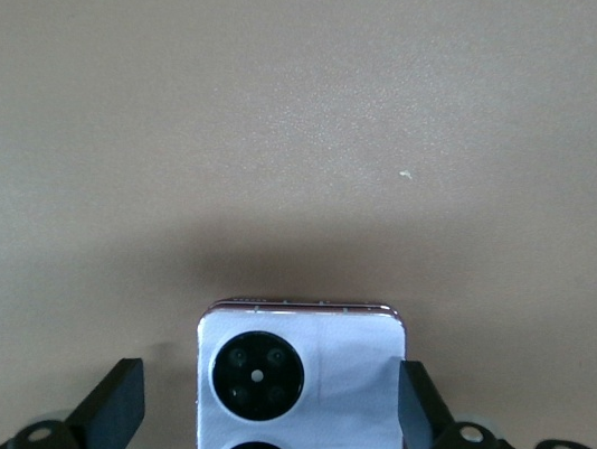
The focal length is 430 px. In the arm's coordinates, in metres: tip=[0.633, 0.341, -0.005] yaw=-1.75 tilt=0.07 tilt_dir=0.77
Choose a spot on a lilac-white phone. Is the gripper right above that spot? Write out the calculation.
Lilac-white phone: pixel (352, 382)
Going straight down, the gripper lands at: (272, 370)
Error right in the picture ≈ 0.029 m
Error up in the picture ≈ 0.000 m
Picture right, in the arm's axes = (cos(yaw), sin(yaw)) = (cos(-1.75), sin(-1.75)) = (-0.178, -0.984)
Picture up, in the arm's axes = (-sin(yaw), cos(yaw)) = (0.984, -0.178)
Move = error right × picture right + error up × picture up = 0.029 × (-0.178, -0.984) + 0.000 × (0.984, -0.178) = (-0.005, -0.029) m
Target = tip + move = (0.633, 0.341) + (-0.005, -0.029) = (0.628, 0.312) m
Length of the move = √((-0.005)² + (-0.029)²) = 0.029 m
Lined up (within 0.02 m)? 0.029 ≥ 0.02, so no
